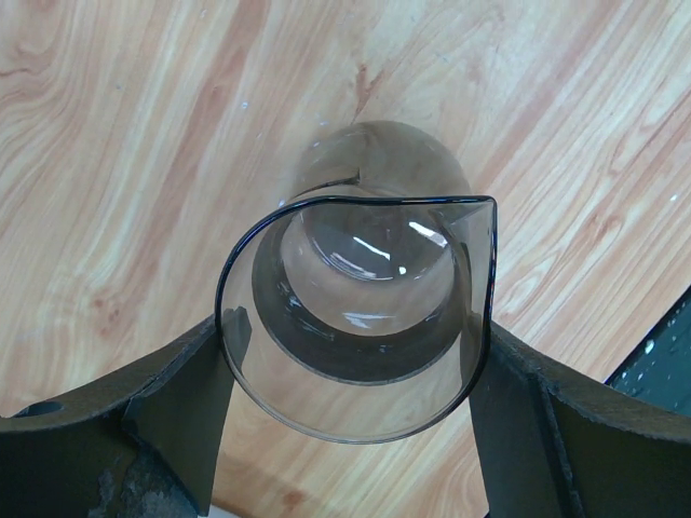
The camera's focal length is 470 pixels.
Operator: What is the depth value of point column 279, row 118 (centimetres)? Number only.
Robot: 23.5
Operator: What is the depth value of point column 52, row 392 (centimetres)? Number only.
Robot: 29.8
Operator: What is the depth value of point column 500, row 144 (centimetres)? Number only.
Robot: 23.0
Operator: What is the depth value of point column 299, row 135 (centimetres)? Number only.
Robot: 23.6
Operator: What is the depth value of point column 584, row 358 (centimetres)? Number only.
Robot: 26.3
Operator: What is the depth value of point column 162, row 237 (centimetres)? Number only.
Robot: 25.9
